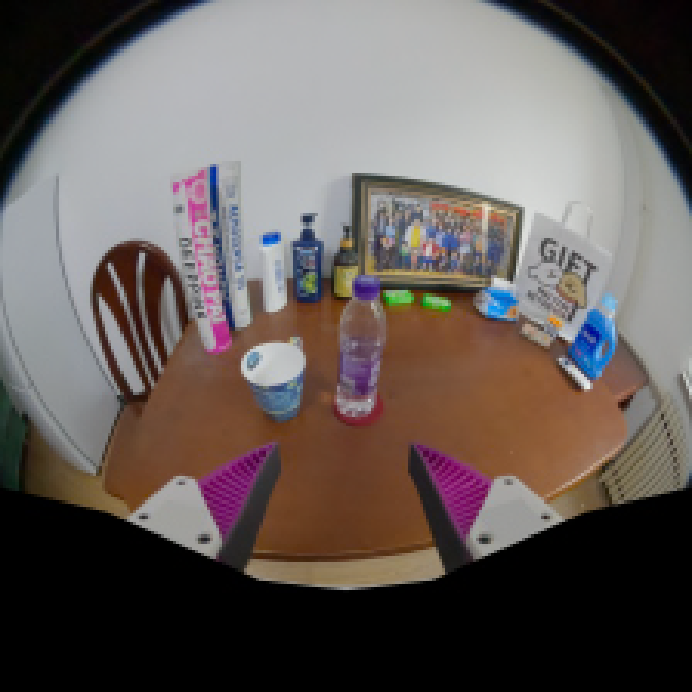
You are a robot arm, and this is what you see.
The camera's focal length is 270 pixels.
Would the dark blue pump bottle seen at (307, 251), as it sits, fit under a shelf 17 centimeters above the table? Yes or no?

No.

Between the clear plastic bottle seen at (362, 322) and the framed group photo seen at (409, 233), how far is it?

54.6 centimeters

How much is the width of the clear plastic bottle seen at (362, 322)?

Just about 5.6 centimeters.

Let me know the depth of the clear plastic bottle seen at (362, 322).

It's roughly 32.1 centimeters from the lens.

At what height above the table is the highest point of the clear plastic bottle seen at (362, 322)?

It reaches 23.4 centimeters.

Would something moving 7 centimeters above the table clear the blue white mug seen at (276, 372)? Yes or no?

No.

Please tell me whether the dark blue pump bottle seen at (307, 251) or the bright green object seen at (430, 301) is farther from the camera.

The bright green object is farther.

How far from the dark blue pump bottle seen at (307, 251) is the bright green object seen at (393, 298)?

Looks like 27.0 centimeters.

